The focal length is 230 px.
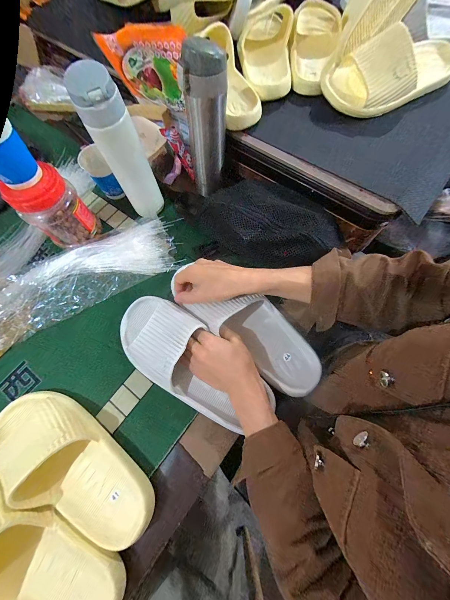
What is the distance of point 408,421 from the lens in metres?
0.212

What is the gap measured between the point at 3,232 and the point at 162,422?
514 mm

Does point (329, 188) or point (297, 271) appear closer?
point (297, 271)

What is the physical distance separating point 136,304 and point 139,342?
0.078m

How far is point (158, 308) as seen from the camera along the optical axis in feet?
1.225

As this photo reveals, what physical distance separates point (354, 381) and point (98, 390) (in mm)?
384

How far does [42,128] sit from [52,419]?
0.731 metres

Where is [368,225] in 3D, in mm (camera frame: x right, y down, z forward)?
(249, -128, 403)

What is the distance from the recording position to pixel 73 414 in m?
0.342

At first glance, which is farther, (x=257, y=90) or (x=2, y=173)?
(x=257, y=90)

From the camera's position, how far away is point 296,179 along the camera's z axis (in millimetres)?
415

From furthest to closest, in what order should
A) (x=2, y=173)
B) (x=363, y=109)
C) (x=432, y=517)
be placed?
(x=363, y=109) > (x=2, y=173) > (x=432, y=517)

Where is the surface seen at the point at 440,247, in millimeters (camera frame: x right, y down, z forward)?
(631, -153, 682)

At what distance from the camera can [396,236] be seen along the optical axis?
0.724 metres

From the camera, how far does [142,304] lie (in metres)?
0.396

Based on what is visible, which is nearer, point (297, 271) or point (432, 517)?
point (432, 517)

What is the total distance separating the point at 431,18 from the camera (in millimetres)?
450

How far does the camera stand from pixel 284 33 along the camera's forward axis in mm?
461

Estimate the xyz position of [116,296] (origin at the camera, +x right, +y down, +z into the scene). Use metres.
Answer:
(-0.199, -0.006, 0.427)

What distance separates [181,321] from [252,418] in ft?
0.538

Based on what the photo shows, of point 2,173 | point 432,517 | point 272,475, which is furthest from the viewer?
point 2,173

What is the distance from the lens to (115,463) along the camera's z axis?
32.2 cm

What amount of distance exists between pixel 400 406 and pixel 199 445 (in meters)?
0.266
